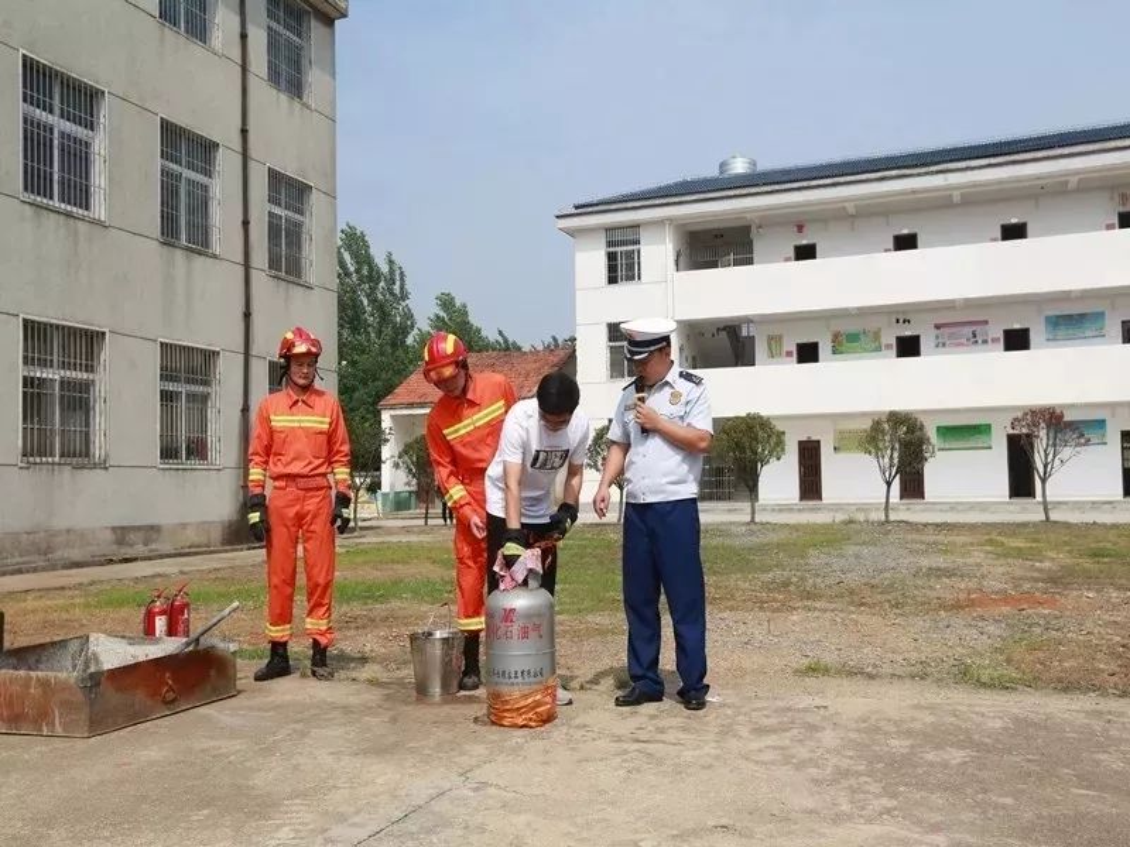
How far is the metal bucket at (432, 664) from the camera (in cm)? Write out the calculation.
Endpoints: (436, 629), (436, 700)
Physical size ~ 37.5 cm
Size in the image = 700 - 629 = 71 px
Focal length ~ 1090 px
Depth = focal length * physical size / size in the image = 1090 * 37.5 / 71 = 575.7 cm
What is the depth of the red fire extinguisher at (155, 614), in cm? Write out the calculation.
Endpoints: (156, 591), (156, 637)
Physical size ~ 28.1 cm
Size in the image = 637 - 591 = 46 px
Depth = focal length * physical size / size in the image = 1090 * 28.1 / 46 = 665.8 cm
